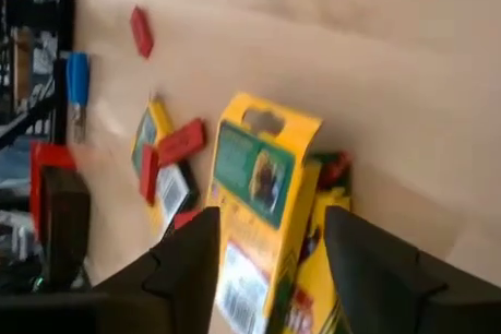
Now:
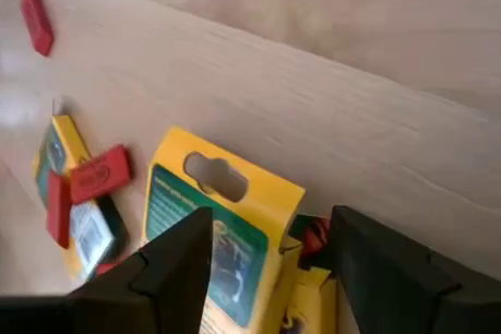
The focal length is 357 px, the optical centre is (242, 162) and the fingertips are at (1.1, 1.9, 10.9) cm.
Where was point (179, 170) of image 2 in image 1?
[239, 121]
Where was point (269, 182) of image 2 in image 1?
[299, 120]
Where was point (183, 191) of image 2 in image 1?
[240, 136]
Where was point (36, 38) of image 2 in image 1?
[140, 45]
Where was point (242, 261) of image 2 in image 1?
[278, 177]
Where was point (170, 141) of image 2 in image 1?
[234, 103]
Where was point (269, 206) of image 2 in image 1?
[296, 137]
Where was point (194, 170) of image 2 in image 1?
[248, 118]
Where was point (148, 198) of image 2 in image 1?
[216, 148]
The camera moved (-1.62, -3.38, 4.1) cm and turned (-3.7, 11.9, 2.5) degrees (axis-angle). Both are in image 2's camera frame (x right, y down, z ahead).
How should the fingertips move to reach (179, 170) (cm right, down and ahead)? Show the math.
Same point in image 1: (239, 121)
Lens distortion: small
Corrected for the turn = (239, 121) rotated by (3.7, -11.9, -2.5) degrees = (161, 98)
Parallax in y = 98 - 170 = -72 px
Pixels from centre = 98 - 162 = -64 px
Depth = (focal length * move down - pixels from centre * move ahead) / parallax = (357 * (-3.38) - (-64) * 4.1) / (-72) = (-1206.66 - (-262.4)) / (-72) = -944.26 / (-72) = 13.1 cm
Right of the camera = (x - centre x) * depth / focal length = (179 - 242) * 13.1 / 357 = -2.3 cm
Down from the camera = (y - centre y) * depth / focal length = (170 - 162) * 13.1 / 357 = 0.3 cm
Offset = (right, down, depth) - fingertips = (-2.3, 0.3, 13.1) - (1.1, 1.9, 10.9) = (-3.4, -1.6, 2.2) cm
Would closing now pinch that exact spot? no
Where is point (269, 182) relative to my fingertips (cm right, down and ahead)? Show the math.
Same point in image 1: (299, 120)
Lens distortion: small
Corrected for the turn = (299, 120) rotated by (3.7, -11.9, -2.5) degrees = (222, 96)
Parallax in y = 96 - 182 = -86 px
Pixels from centre = 96 - 162 = -66 px
Depth = (focal length * move down - pixels from centre * move ahead) / parallax = (357 * (-3.38) - (-66) * 4.1) / (-86) = (-1206.66 - (-270.6)) / (-86) = -936.06 / (-86) = 10.9 cm
Right of the camera = (x - centre x) * depth / focal length = (269 - 242) * 10.9 / 357 = 0.8 cm
Down from the camera = (y - centre y) * depth / focal length = (182 - 162) * 10.9 / 357 = 0.6 cm
Offset = (right, down, depth) - fingertips = (0.8, 0.6, 10.9) - (1.1, 1.9, 10.9) = (-0.3, -1.3, 0.0) cm
Would closing now pinch that exact spot? maybe
